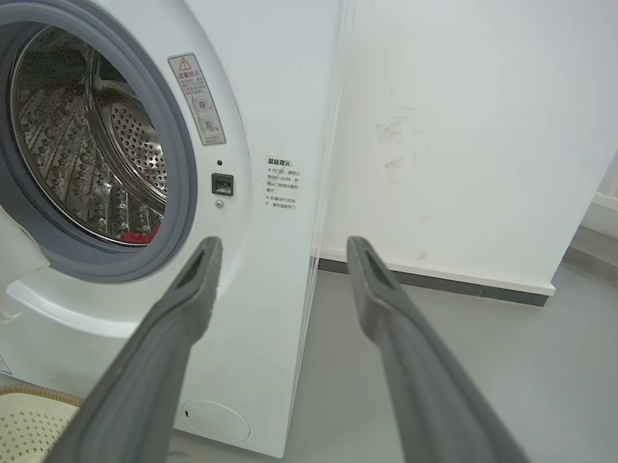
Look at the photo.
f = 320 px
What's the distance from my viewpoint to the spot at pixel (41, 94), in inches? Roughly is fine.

18 in

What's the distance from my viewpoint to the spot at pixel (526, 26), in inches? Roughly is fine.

27 in

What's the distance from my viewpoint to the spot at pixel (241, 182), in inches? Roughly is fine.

12 in

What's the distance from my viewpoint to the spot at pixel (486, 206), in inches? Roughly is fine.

34 in

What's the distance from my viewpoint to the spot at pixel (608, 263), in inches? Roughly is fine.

45 in

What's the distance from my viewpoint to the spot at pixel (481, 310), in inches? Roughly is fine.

37 in

